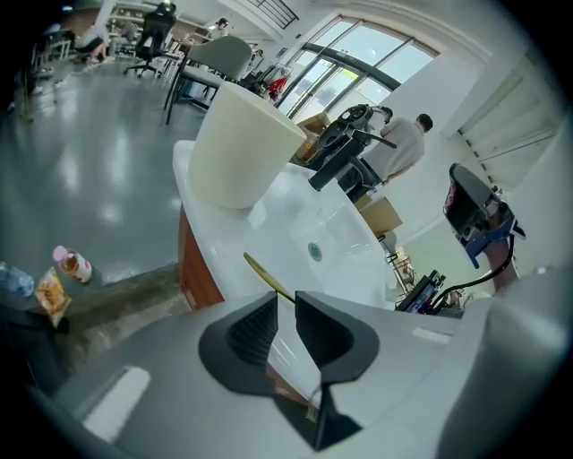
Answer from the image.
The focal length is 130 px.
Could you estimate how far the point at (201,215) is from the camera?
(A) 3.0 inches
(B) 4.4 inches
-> (B) 4.4 inches
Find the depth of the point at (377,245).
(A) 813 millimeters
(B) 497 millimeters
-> (B) 497 millimeters
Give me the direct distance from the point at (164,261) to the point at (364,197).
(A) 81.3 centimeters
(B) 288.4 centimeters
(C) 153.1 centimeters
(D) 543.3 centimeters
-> (B) 288.4 centimeters
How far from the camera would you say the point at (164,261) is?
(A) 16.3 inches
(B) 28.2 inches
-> (A) 16.3 inches
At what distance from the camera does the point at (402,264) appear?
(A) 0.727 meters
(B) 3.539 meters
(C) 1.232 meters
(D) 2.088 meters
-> (D) 2.088 meters
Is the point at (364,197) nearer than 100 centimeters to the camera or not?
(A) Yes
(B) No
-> (B) No
